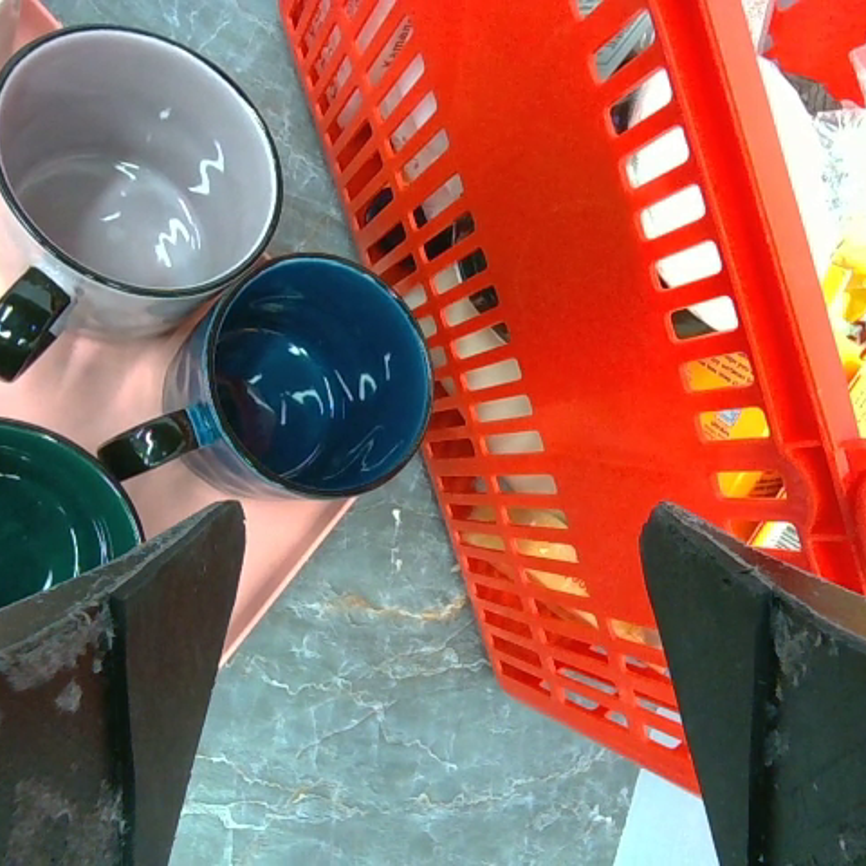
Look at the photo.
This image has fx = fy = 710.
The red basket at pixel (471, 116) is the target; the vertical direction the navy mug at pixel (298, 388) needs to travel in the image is up.
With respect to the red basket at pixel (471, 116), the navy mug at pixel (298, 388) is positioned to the left in the frame.
